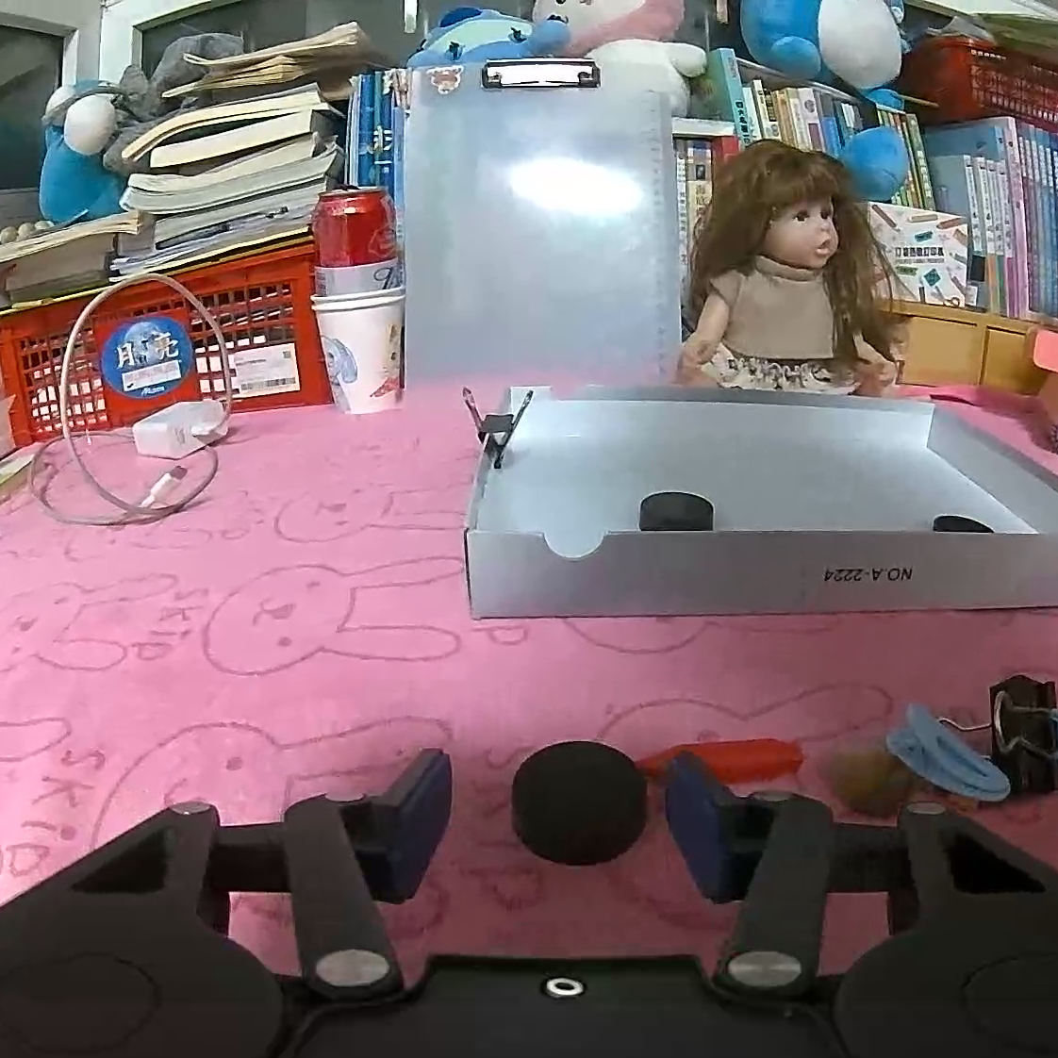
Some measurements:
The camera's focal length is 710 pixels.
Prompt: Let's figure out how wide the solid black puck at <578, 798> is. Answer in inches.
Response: approximately 1.3 in

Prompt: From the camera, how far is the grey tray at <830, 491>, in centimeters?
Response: approximately 36.6 cm

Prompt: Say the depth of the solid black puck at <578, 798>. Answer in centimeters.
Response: approximately 16.7 cm

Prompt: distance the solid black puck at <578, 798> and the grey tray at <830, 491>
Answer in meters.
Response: approximately 0.267 m

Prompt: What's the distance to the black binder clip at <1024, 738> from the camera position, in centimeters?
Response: approximately 16.6 cm

